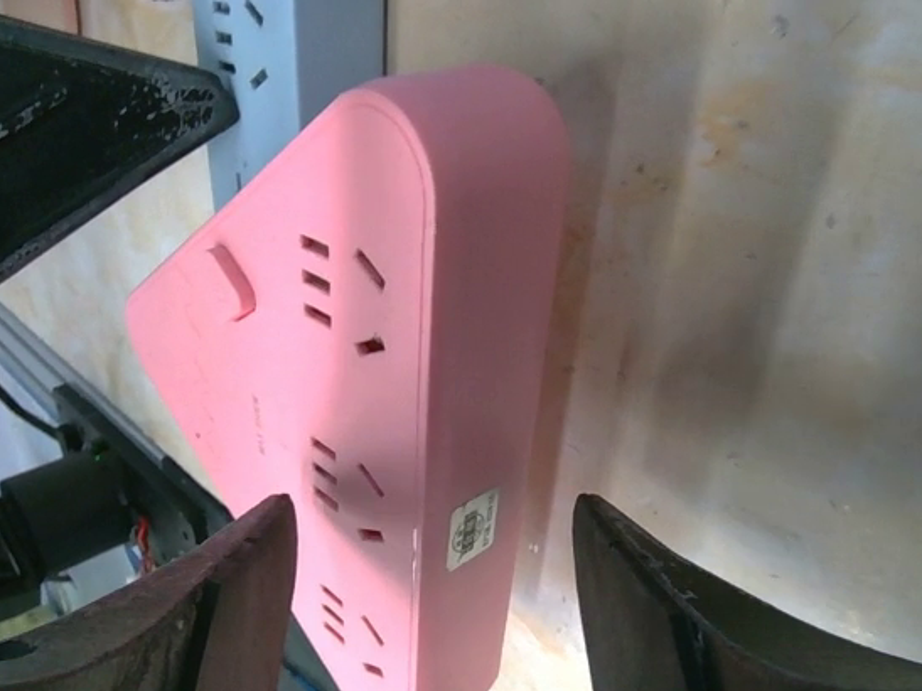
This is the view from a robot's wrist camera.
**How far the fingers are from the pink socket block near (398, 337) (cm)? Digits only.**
4.6

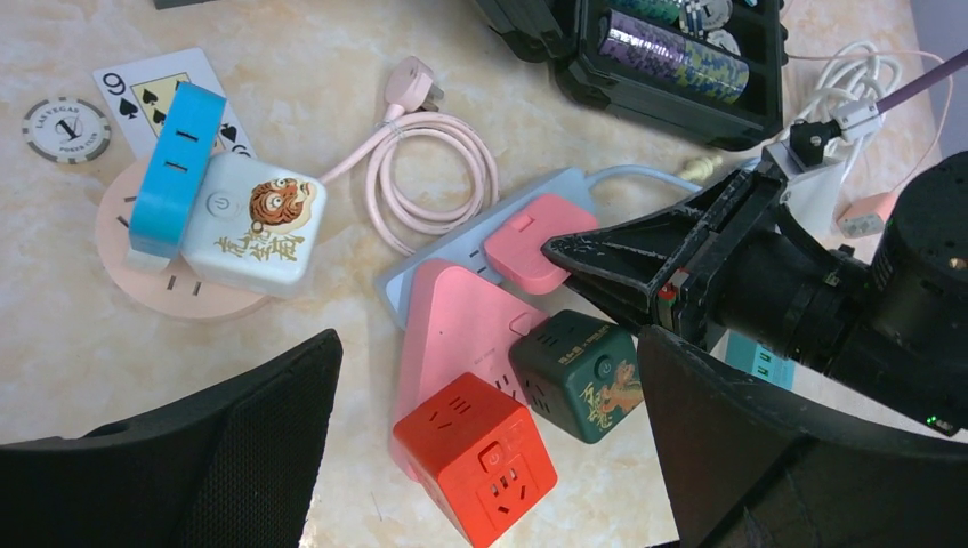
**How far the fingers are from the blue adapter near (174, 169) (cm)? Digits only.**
13.1

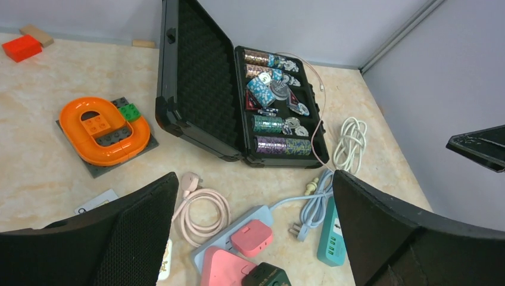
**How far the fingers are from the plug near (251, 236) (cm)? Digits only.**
33.2

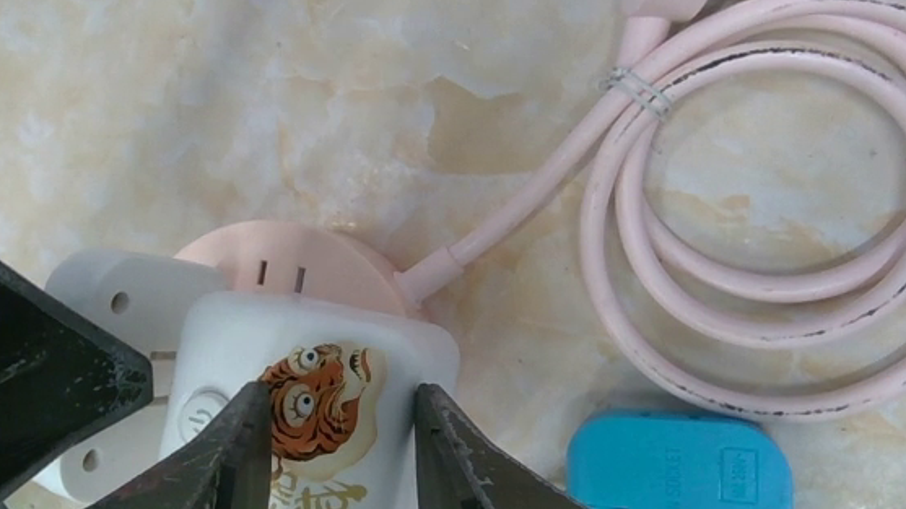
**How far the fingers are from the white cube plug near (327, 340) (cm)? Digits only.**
1.3

